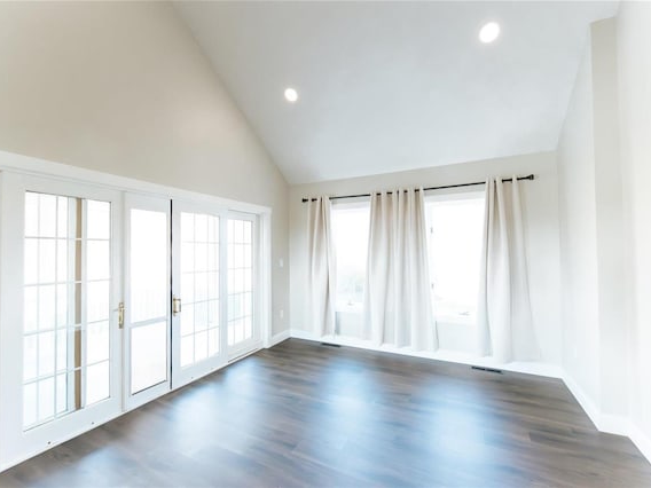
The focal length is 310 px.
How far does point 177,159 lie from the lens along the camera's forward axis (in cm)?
328

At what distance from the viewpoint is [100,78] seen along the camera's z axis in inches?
102

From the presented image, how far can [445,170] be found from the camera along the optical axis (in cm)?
417

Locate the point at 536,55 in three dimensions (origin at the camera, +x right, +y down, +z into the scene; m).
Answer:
(1.95, -1.74, 2.87)

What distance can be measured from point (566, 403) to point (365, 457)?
2.17 m

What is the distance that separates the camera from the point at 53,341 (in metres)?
2.37

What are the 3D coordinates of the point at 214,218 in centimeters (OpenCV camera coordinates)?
(-142, -33, 389)

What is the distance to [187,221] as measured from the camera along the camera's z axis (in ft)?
11.5

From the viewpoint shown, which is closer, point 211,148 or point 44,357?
point 44,357

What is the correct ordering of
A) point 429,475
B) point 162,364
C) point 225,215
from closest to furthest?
point 429,475 → point 162,364 → point 225,215

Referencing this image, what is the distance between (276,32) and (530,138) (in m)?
3.07

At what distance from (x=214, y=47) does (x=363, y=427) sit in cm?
424

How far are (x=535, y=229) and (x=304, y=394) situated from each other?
129 inches

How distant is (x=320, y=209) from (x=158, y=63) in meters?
2.74

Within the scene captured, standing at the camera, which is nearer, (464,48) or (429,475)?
(429,475)

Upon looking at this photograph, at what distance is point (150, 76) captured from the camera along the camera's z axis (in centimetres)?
301

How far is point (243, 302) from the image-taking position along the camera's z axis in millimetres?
4449

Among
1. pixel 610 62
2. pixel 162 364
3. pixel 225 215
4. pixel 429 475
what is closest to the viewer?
pixel 429 475

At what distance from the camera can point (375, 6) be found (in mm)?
2799

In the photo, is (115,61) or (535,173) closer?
(115,61)

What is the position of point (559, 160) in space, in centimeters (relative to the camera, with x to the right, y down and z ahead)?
(265, -94, 352)

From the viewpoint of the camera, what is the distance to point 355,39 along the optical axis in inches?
121

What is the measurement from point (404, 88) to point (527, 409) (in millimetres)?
3442
